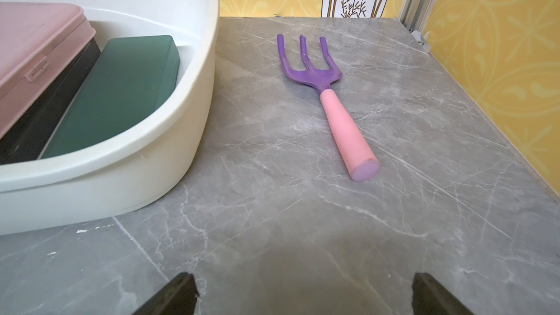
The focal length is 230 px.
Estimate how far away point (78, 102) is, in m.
0.20
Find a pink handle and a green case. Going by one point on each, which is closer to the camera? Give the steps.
Pink handle: pixel (360, 161), depth ≈ 19.1 cm
Green case: pixel (129, 85), depth ≈ 21.7 cm
Compare the depths: 19.1 < 21.7
Closer: pink handle
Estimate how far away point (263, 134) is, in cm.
23.2
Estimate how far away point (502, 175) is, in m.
0.22
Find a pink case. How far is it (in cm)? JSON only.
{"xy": [23, 40], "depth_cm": 19.7}
